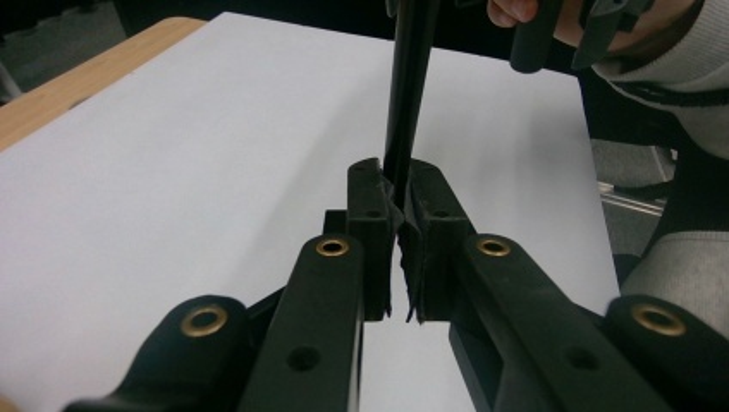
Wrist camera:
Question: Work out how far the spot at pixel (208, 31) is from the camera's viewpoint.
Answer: Approx. 50.3 cm

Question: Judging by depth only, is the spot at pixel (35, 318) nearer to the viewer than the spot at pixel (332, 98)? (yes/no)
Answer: Yes

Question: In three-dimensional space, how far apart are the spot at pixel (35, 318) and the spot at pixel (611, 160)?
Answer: Approx. 156.3 cm

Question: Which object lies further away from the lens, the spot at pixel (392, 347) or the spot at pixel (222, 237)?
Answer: The spot at pixel (222, 237)

